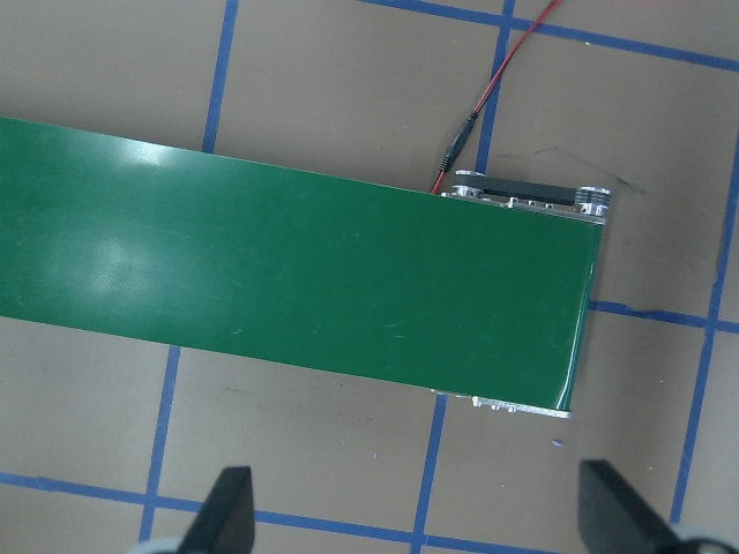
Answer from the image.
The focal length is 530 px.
What is the distance between the camera and the spot at x=116, y=319? -> 41.1 centimeters.
Work out whether the spot at x=509, y=289 or the spot at x=650, y=440 is the more distant one. -> The spot at x=650, y=440.
I'd like the distance from the camera to the spot at x=395, y=519. -> 49.0 centimeters.
need distance the spot at x=395, y=519 to the spot at x=441, y=468 -> 6.4 centimeters.
What distance separates the spot at x=694, y=180 from the camera? -> 49.2 centimeters.
Please report the distance between the lens and the spot at x=54, y=433. -> 47.6 centimeters.
